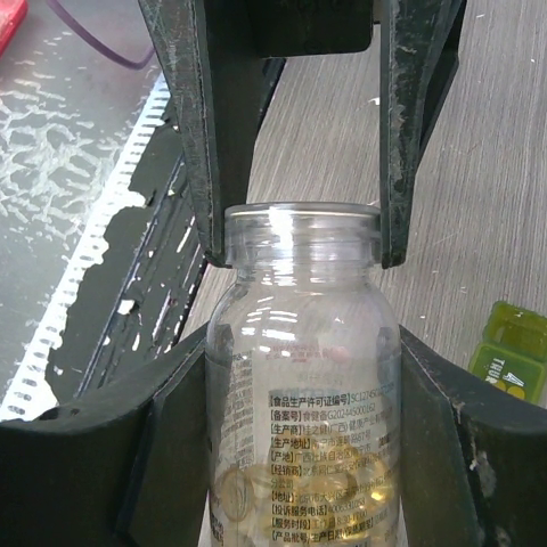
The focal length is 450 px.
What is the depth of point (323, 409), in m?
0.095
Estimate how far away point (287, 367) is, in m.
0.096
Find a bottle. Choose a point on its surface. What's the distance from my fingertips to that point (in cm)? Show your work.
Where the fingertips would meet: pixel (304, 332), depth ≈ 14.9 cm
Bottle: pixel (302, 342), depth ≈ 9.6 cm
Ahead = object depth - fingertip depth = 9.6 - 14.9 = -5.3 cm
Right of the fingertips ≈ 0.0 cm
Down from the fingertips ≈ -0.4 cm
Total distance = √(ahead² + right² + down²) = √((-5.3)² + 0.0² + (-0.4)²) = 5.3 cm
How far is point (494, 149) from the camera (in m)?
0.342
